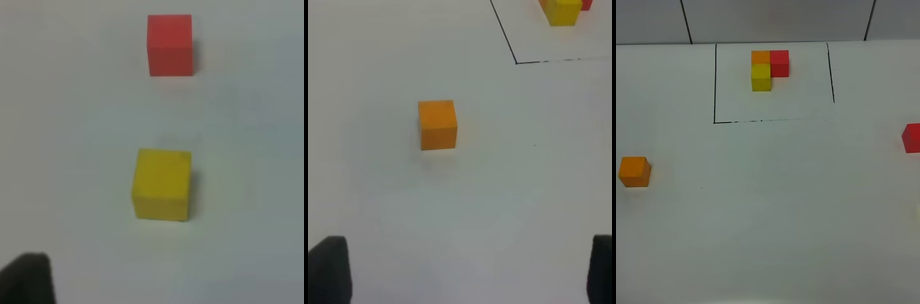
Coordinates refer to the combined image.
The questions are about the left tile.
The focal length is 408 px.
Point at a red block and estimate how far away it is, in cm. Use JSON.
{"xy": [168, 44], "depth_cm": 43.5}
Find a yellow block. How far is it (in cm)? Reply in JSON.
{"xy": [162, 183], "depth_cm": 33.9}
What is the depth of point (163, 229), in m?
0.366
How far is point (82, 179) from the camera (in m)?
0.394
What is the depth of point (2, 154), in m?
0.408
